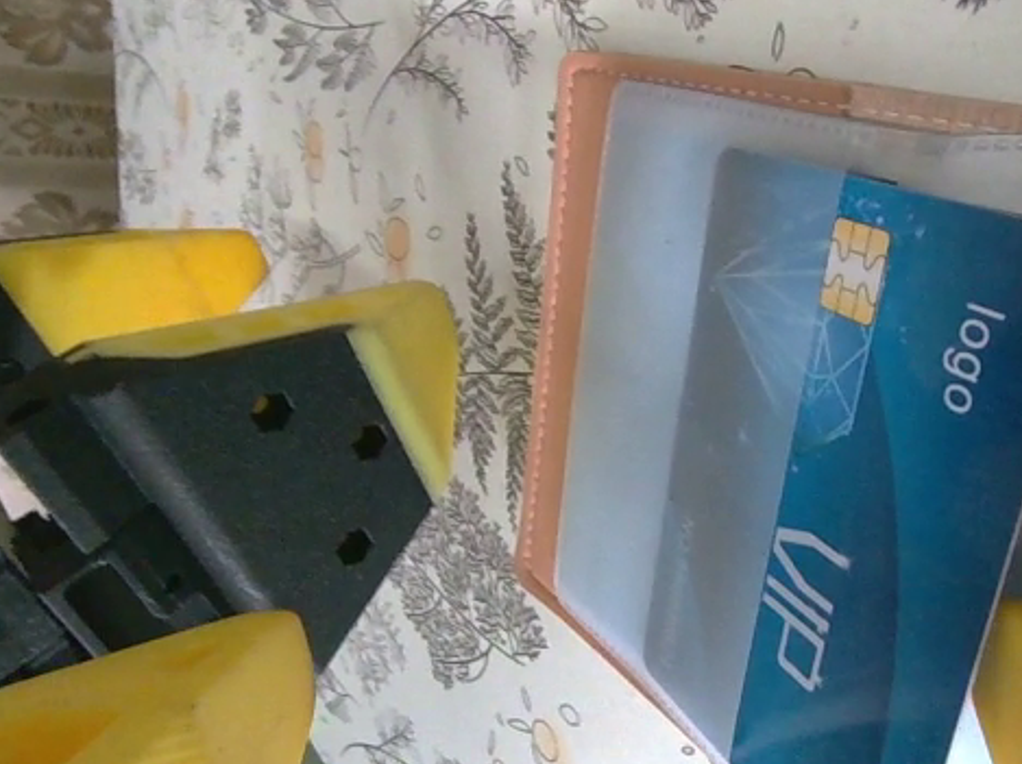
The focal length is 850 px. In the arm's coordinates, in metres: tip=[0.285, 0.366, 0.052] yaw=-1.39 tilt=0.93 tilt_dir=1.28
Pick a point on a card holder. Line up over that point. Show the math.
Card holder: at (563, 349)
Going straight down, the gripper lands at: (784, 594)
Error right in the picture ≈ -0.057 m
Error up in the picture ≈ 0.028 m
Picture right, in the arm's axes = (cos(yaw), sin(yaw)) = (cos(-1.39), sin(-1.39)) = (0.180, -0.984)
Picture up, in the arm's axes = (-sin(yaw), cos(yaw)) = (0.984, 0.180)
Move = error right × picture right + error up × picture up = -0.057 × (0.180, -0.984) + 0.028 × (0.984, 0.180) = (0.017, 0.061) m
New position = tip + move = (0.285, 0.366) + (0.017, 0.061) = (0.302, 0.427) m
Length of the move = √(0.017² + 0.061²) = 0.063 m
Lined up to begin with (within 0.02 m)? 0.063 ≥ 0.02, so no
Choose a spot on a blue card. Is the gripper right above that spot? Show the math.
Blue card: at (890, 501)
Going straight down, the gripper lands at: (784, 594)
Error right in the picture ≈ 0.017 m
Error up in the picture ≈ 0.015 m
Picture right, in the arm's axes = (cos(yaw), sin(yaw)) = (cos(-1.39), sin(-1.39)) = (0.180, -0.984)
Picture up, in the arm's axes = (-sin(yaw), cos(yaw)) = (0.984, 0.180)
Move = error right × picture right + error up × picture up = 0.017 × (0.180, -0.984) + 0.015 × (0.984, 0.180) = (0.018, -0.014) m
New position = tip + move = (0.285, 0.366) + (0.018, -0.014) = (0.303, 0.352) m
Length of the move = √(0.018² + (-0.014)²) = 0.023 m
Lined up (within 0.02 m)? 0.023 ≥ 0.02, so no
